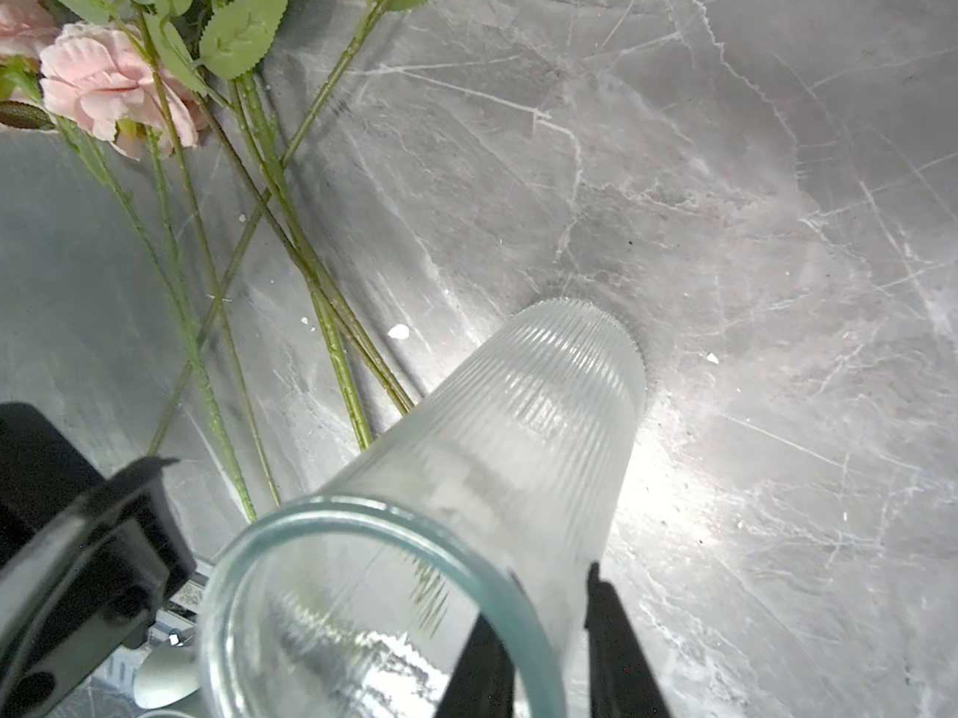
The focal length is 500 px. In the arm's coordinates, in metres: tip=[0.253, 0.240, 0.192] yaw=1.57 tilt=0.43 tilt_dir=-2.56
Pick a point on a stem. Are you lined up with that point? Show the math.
Stem: pixel (209, 264)
Spot straight below the gripper: (545, 608)
Gap right in the picture ≈ -0.259 m
Gap up in the picture ≈ 0.063 m
Picture right, in the arm's axes = (cos(yaw), sin(yaw)) = (cos(1.57), sin(1.57)) = (0.001, 1.000)
Picture up, in the arm's axes = (-sin(yaw), cos(yaw)) = (-1.000, 0.001)
Move = gap right × picture right + gap up × picture up = -0.259 × (0.001, 1.000) + 0.063 × (-1.000, 0.001) = (-0.063, -0.259) m
Goal = tip + move = (0.253, 0.240) + (-0.063, -0.259) = (0.190, -0.019) m
Length of the move = √((-0.063)² + (-0.259)²) = 0.267 m
Lined up (within 0.02 m)? 0.267 ≥ 0.02, so no
